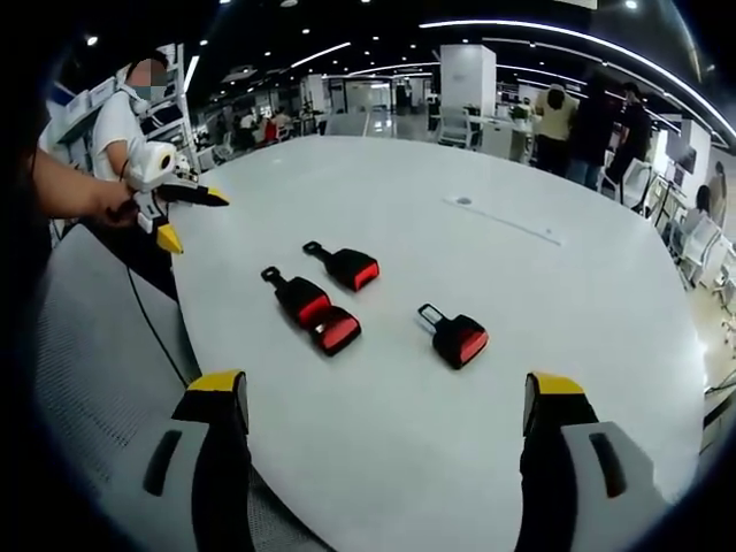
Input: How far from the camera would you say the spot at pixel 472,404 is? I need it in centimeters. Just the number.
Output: 21.1
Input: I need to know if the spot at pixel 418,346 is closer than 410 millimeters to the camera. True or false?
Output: True
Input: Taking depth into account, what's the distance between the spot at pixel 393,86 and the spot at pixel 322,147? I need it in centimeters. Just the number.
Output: 583.1
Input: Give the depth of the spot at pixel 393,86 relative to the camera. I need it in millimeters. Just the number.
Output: 5083
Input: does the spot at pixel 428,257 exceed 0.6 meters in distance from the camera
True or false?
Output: False
